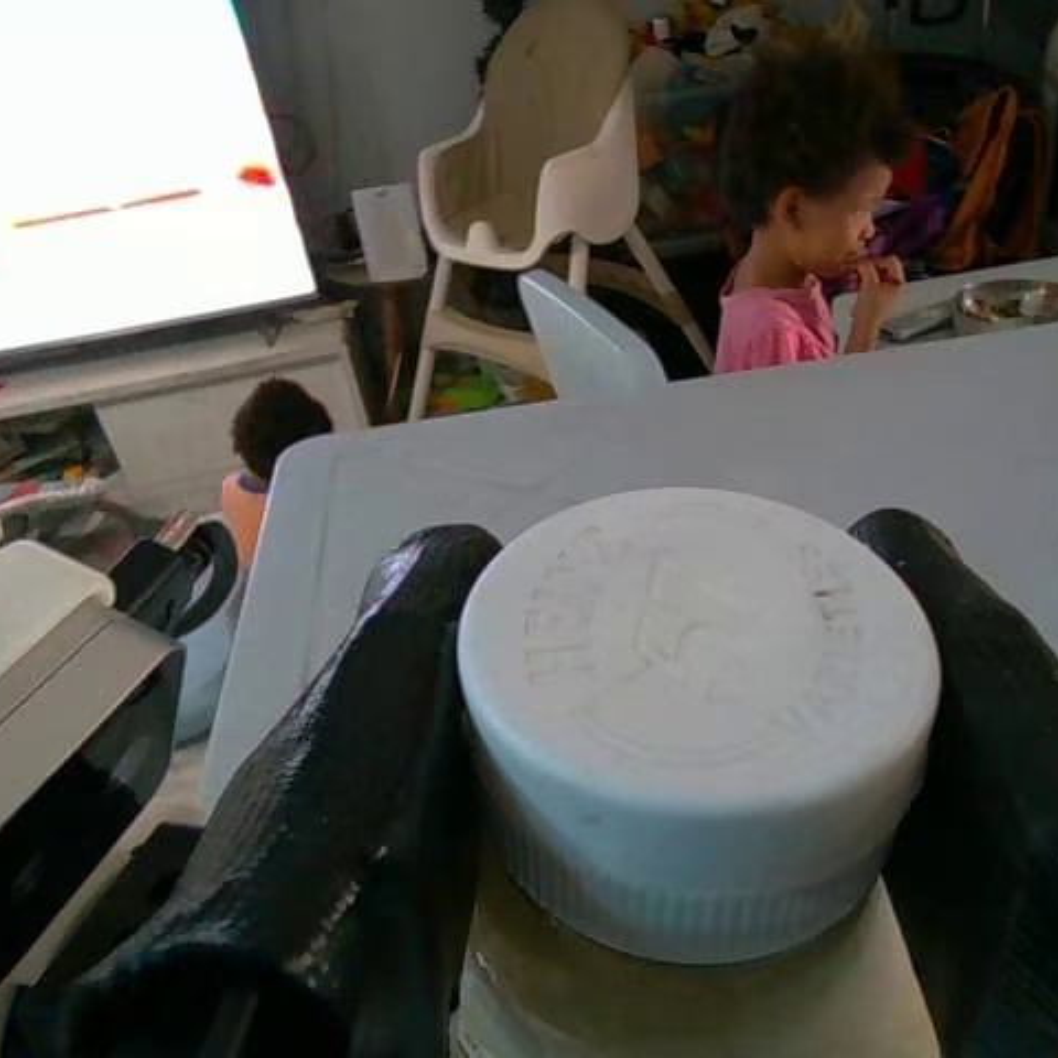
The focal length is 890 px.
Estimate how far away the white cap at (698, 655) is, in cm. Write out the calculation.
Real span ≈ 3.8 cm
Edges: (698, 490), (698, 962)
Span in pixels = 962 - 490 = 472 px
Depth = focal length * real span / span in pixels = 890 * 3.8 / 472 = 7.2 cm
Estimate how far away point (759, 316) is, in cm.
90.3
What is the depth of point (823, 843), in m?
0.061
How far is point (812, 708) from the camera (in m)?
0.063
